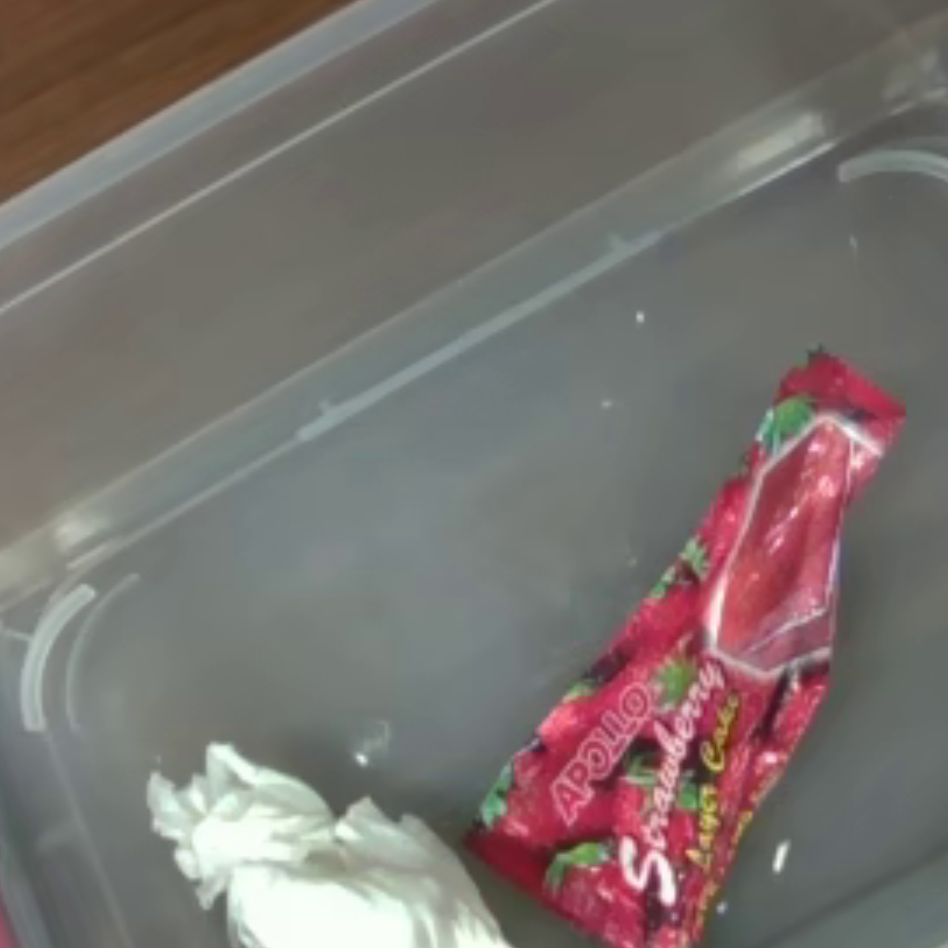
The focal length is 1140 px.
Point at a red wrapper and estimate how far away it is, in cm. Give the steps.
Location: (620, 806)
Endpoints: (570, 919), (842, 362)
Size in pixels = sqrt((842 - 570)^2 + (919 - 362)^2) = 620 px
True size: about 13.4 cm
Distance = focal length * true size / size in pixels = 1140 * 13.4 / 620 = 24.6 cm
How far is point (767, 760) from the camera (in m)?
0.245
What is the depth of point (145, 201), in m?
0.206
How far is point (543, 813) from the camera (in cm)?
24.5
